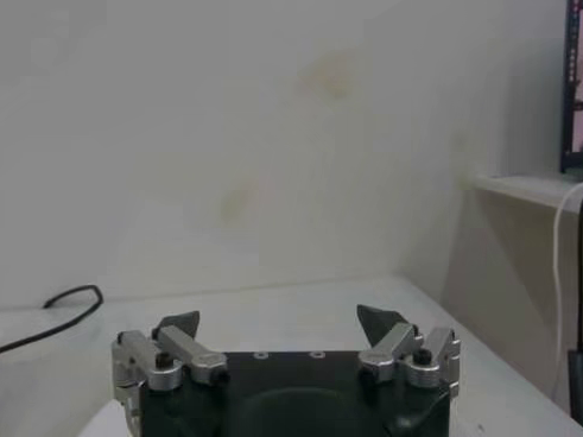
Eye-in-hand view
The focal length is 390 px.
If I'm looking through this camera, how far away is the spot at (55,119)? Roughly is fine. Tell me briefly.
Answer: Approximately 529 millimetres.
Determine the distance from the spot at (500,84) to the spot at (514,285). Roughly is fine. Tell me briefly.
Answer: 353 millimetres or so.
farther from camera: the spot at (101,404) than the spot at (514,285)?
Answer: no
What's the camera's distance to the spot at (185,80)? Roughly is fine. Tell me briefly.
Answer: Maybe 548 millimetres.
